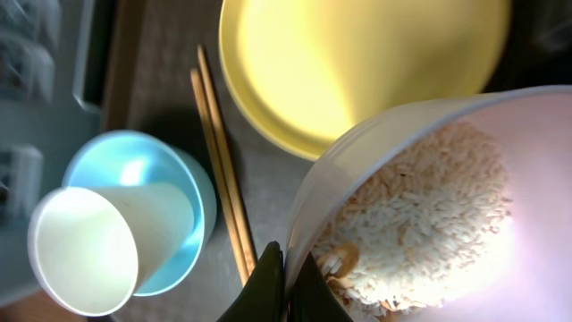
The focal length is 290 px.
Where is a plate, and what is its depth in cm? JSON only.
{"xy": [328, 61], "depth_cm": 21.6}
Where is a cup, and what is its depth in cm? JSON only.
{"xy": [108, 232], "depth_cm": 20.7}
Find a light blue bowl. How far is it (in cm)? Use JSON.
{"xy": [123, 159], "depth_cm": 24.0}
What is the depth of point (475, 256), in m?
0.126
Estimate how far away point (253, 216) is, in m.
0.239
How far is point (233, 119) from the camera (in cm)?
23.6
